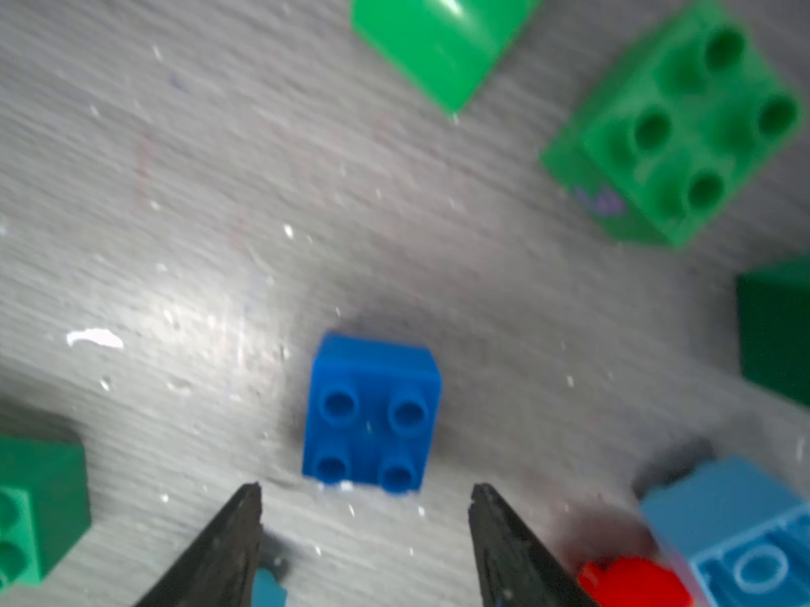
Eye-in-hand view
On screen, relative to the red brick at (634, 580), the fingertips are higher.
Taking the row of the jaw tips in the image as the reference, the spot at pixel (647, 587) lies below it.
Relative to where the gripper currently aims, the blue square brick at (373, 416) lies 0 millimeters left and 29 millimeters up.
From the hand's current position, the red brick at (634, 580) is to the right.
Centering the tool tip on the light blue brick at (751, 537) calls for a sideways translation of 96 millimeters right.
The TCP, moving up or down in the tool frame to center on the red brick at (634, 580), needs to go 31 millimeters down.
